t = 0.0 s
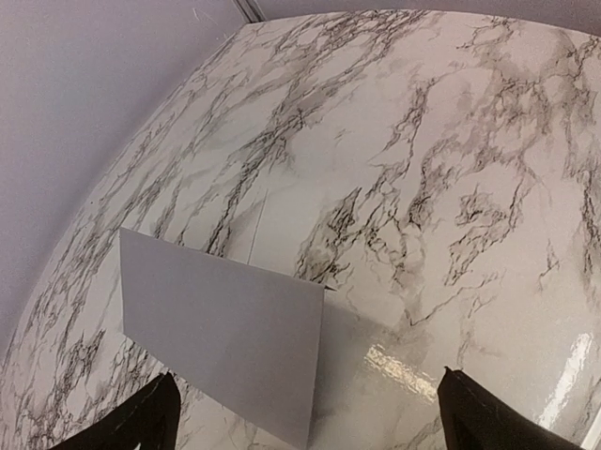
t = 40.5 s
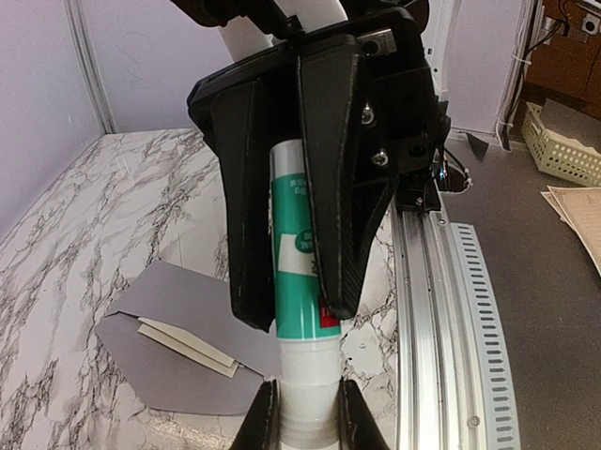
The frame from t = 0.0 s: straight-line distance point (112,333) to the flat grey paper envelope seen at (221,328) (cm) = 19.4
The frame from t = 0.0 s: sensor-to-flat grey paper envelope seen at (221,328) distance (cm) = 18.6
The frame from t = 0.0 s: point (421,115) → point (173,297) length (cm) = 24.6
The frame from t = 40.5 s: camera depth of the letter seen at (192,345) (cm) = 29.7
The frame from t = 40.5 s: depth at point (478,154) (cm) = 56.5
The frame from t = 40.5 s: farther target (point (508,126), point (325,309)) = point (508,126)
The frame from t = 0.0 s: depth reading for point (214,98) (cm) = 43.4
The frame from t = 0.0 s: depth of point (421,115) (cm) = 24.7
